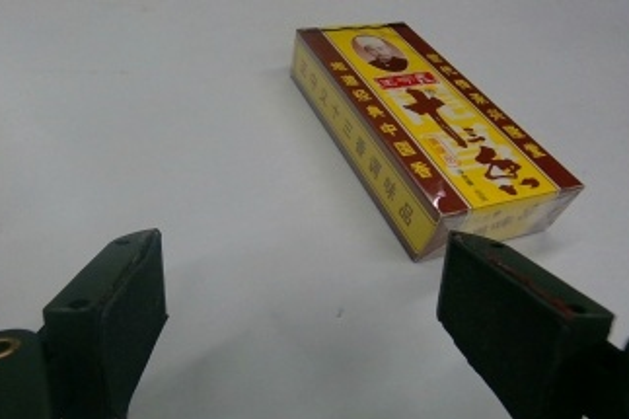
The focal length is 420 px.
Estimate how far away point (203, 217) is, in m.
0.149
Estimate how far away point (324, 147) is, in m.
0.178
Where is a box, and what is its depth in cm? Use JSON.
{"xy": [450, 166], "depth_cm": 13.9}
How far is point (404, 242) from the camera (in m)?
0.145
